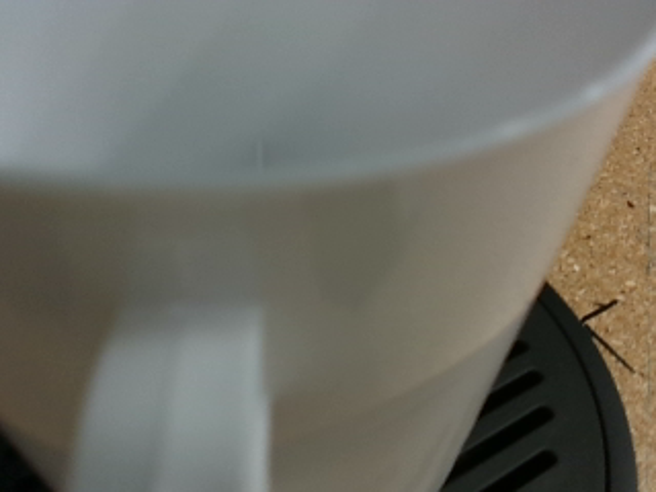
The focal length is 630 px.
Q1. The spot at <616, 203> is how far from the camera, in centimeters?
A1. about 19.4 centimetres

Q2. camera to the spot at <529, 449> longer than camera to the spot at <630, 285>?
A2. no

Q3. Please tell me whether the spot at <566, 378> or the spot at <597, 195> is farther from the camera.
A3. the spot at <597, 195>

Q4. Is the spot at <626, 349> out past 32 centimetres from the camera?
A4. no

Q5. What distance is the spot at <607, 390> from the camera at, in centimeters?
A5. about 11.8 centimetres

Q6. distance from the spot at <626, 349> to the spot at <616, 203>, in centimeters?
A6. about 5.5 centimetres

